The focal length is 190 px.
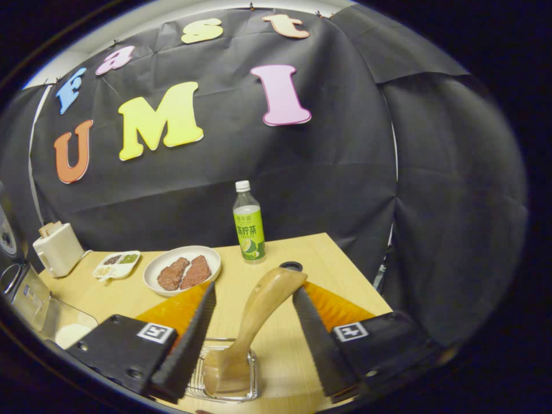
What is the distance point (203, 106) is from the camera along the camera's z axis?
496 mm

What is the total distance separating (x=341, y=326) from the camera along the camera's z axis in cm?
6.9

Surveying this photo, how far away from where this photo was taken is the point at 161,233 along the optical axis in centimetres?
57.8

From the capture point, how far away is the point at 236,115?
51.4cm

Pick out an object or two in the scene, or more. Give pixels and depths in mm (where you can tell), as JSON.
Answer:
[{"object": "wire chopstick holder", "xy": [251, 391]}, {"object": "wooden spoon", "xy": [263, 307], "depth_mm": 104}, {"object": "white appliance", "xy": [58, 247]}, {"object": "green bottle", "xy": [249, 224], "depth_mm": 374}, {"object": "cooker", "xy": [24, 293]}, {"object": "small divided dish", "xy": [116, 264], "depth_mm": 361}]

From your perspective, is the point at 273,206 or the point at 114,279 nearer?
the point at 114,279

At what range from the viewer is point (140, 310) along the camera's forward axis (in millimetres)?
225

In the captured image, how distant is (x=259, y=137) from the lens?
0.54 metres

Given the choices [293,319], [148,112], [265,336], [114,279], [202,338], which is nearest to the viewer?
[202,338]

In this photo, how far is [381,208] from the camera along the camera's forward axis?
2.167ft

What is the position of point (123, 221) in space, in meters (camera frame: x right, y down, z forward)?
(-0.579, 0.059, 0.527)

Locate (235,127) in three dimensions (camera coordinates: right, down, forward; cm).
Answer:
(-11.9, -28.6, 52.5)

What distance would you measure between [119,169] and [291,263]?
26.78 inches

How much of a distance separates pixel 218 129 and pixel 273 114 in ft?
0.60

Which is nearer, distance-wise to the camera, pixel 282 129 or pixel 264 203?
pixel 282 129

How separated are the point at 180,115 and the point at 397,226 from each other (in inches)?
37.24

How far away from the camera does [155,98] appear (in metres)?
0.45

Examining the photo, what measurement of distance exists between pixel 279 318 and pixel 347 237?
551 millimetres
